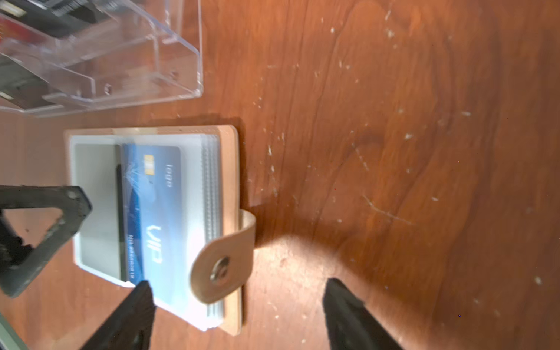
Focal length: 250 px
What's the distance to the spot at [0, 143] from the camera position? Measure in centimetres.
I'd say 23.8cm.
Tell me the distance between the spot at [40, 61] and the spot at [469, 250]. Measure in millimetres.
My estimate is 238mm.
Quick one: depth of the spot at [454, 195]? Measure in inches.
That's 4.0in.
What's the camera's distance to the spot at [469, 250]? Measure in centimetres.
About 10.2cm from the camera.
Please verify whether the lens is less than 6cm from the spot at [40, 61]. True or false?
False
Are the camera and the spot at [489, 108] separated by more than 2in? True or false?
True
